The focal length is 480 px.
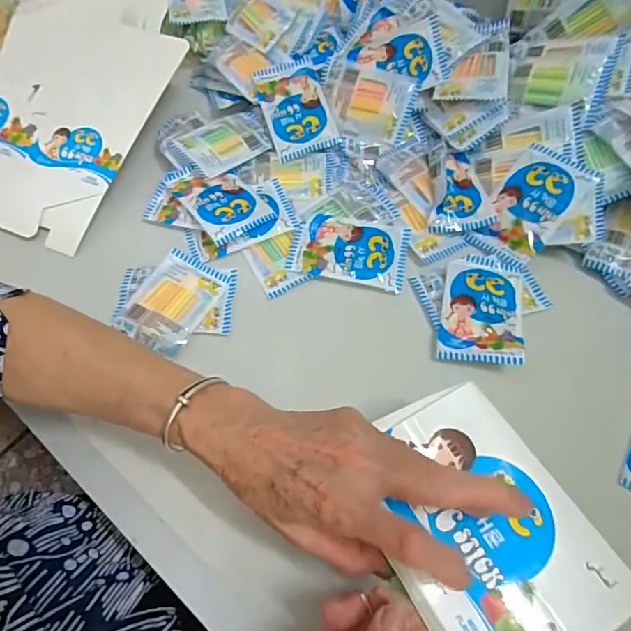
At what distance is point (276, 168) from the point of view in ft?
1.634

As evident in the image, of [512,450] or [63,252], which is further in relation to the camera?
[63,252]

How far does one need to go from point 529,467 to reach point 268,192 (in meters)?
0.328

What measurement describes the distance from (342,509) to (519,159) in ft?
1.232

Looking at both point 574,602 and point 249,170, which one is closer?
point 574,602

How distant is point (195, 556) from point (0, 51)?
62.4 cm

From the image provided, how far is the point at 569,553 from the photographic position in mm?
267

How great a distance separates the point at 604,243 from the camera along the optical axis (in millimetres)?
449

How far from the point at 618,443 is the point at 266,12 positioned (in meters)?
0.544

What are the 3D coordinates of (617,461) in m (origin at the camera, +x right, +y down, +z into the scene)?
(0.220, 0.108, 0.369)

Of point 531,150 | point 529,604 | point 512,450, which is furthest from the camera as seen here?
point 531,150

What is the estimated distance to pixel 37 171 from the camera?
463mm

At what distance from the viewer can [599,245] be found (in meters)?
0.450

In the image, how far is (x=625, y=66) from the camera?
46.1 cm

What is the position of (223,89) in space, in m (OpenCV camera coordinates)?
(-0.108, -0.259, 0.550)

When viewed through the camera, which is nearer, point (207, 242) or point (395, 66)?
point (207, 242)

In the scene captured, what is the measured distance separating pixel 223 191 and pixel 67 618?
371 millimetres

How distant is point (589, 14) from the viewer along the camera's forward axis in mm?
488

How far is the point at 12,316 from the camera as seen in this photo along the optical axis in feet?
0.942

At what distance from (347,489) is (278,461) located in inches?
1.57

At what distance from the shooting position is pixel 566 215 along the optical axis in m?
0.443

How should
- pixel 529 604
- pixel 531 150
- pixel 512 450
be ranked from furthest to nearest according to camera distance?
pixel 531 150, pixel 512 450, pixel 529 604

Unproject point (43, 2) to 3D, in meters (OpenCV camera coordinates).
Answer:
(-0.329, -0.377, 0.560)
